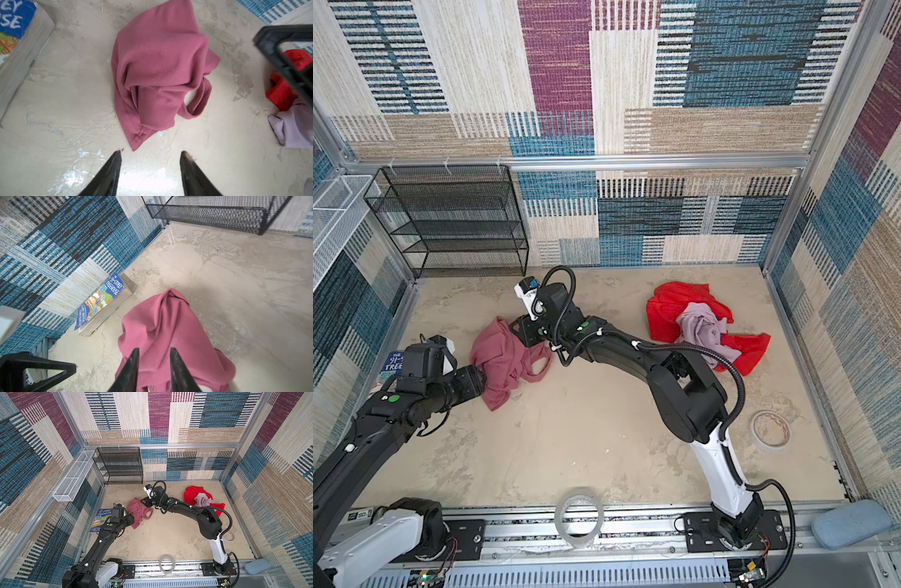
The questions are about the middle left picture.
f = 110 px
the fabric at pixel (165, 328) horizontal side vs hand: right
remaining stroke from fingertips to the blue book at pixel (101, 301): 255 millimeters
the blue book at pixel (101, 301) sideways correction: left by 173 millimeters
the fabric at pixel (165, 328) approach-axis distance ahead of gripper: 56 millimeters
